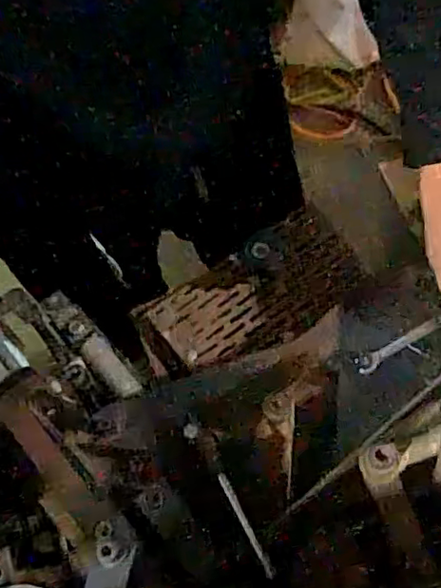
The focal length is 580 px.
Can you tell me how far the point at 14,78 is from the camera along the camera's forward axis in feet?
2.005

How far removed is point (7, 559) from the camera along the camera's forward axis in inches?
15.67

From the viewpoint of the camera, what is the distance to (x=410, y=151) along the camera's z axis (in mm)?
517

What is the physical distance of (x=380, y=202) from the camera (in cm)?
52.9

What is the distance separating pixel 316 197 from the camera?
1.880 ft

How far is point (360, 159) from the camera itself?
0.550m

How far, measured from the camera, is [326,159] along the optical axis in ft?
1.876

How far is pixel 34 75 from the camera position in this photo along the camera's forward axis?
0.616 meters
